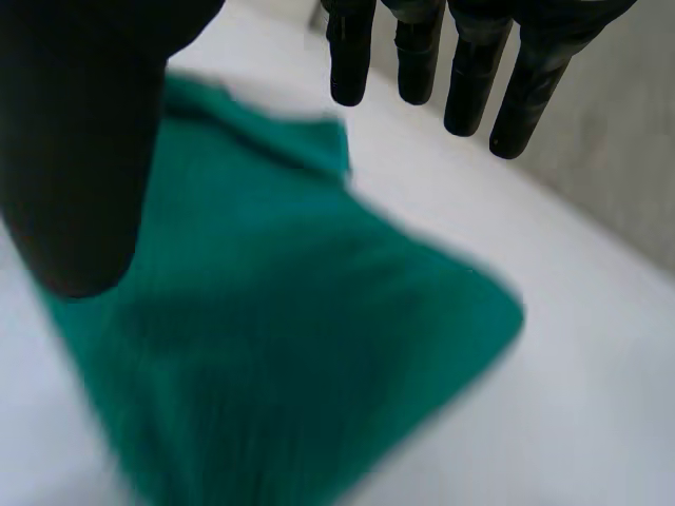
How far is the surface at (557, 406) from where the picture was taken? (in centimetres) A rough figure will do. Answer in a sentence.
The surface at (557, 406) sits 24 cm from the camera.
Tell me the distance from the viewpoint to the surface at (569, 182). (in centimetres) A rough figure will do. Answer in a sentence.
In camera coordinates, the surface at (569, 182) has a depth of 61 cm.
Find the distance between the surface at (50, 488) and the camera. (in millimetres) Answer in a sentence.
From the lens, the surface at (50, 488) is about 116 mm away.
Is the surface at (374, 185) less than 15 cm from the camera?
no
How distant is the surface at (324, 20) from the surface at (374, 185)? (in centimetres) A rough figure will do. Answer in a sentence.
The straight-line distance between the surface at (374, 185) and the surface at (324, 20) is 67 cm.
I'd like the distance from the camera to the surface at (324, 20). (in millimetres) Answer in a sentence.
Relative to the camera, the surface at (324, 20) sits at a depth of 882 mm.
